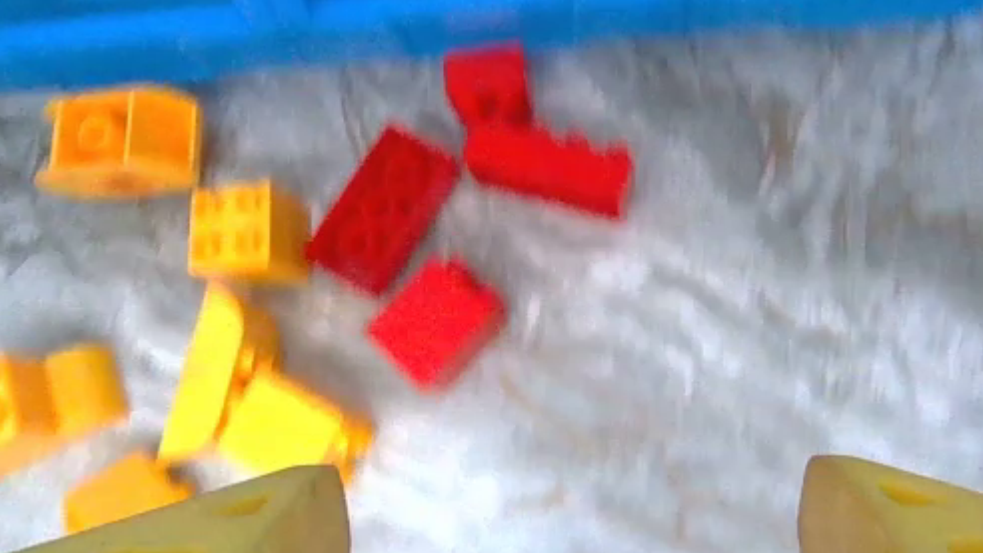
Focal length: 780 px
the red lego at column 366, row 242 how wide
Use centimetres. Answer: ~3.6cm
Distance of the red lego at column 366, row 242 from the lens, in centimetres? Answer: ~30.4cm
